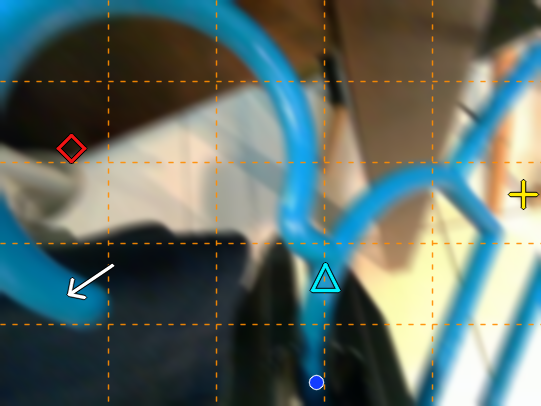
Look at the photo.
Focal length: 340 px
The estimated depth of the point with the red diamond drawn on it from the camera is 0.145 m.
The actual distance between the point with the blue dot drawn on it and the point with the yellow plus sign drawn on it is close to 0.870 m.
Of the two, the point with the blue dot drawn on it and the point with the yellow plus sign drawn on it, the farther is the point with the yellow plus sign drawn on it.
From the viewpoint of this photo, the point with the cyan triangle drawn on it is 0.070 m away.
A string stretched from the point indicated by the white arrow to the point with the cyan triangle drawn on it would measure 0.049 m.
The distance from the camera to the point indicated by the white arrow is 0.063 m.
